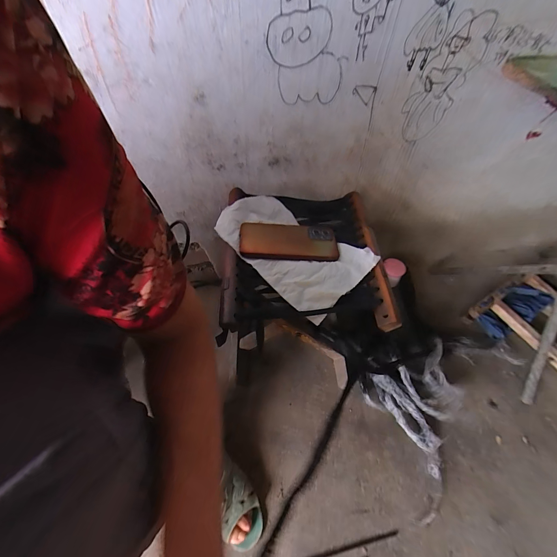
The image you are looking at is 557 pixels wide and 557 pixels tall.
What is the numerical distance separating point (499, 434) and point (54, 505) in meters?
0.751

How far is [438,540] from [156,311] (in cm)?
60.5

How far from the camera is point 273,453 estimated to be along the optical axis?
532 mm

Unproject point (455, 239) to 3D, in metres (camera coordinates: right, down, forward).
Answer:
(0.519, -0.112, 0.877)

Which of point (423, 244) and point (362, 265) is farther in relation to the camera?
point (423, 244)

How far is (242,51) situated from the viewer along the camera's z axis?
44.2cm

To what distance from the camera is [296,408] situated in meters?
0.586

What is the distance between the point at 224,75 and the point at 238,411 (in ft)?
1.920

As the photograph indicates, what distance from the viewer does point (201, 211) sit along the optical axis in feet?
2.082

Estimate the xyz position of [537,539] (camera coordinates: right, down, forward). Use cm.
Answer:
(43.9, 44.6, 48.4)

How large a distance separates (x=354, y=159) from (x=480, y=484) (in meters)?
0.678

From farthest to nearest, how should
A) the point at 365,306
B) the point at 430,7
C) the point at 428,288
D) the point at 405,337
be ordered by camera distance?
the point at 428,288
the point at 405,337
the point at 430,7
the point at 365,306

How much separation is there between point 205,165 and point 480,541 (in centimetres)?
82.5

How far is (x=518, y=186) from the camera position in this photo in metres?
0.853

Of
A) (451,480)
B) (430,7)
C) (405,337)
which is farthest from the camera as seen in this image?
(405,337)

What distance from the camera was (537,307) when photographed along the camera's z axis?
0.730 metres

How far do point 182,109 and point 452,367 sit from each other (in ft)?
2.467

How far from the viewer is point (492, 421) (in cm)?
60.2

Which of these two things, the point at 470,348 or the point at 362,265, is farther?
the point at 470,348

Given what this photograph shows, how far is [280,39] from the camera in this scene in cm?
44.2

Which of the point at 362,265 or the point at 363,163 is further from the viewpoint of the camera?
the point at 363,163

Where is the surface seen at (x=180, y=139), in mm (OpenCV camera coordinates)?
(-175, -244, 513)

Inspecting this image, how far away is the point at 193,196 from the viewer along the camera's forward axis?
60.3cm
